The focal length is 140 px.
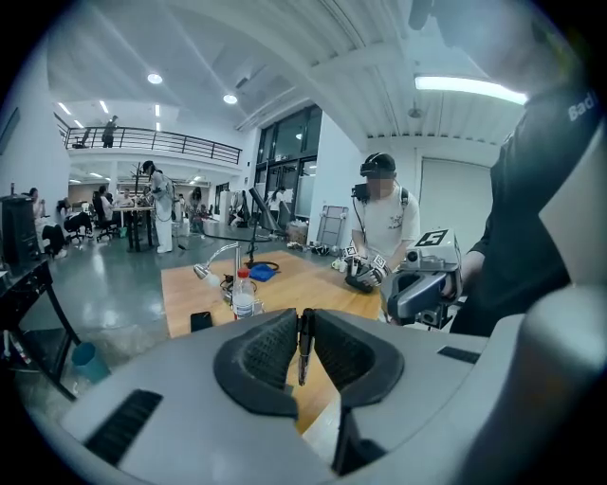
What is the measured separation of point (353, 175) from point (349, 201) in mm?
593

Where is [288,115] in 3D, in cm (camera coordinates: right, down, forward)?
(-52.8, -456.0, 418.1)

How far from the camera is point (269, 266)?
98.8cm

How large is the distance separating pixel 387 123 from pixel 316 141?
90.82 inches

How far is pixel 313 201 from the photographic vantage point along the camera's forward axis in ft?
11.871

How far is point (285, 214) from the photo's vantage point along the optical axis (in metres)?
4.694

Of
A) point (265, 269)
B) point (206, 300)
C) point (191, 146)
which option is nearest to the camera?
point (206, 300)

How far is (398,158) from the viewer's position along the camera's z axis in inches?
91.56

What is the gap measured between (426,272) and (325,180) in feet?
11.668

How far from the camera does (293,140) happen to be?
4253 mm

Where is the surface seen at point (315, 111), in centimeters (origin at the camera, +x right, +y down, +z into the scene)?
(38.1, -414.3, 363.5)

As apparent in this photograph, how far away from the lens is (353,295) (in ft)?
2.432

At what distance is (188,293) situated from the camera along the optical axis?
52.8 centimetres

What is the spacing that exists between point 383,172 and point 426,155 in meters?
2.661

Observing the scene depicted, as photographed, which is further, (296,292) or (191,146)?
(191,146)

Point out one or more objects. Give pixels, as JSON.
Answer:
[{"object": "black pen", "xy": [302, 344]}]

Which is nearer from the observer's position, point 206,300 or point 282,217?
point 206,300

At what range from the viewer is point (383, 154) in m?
0.668
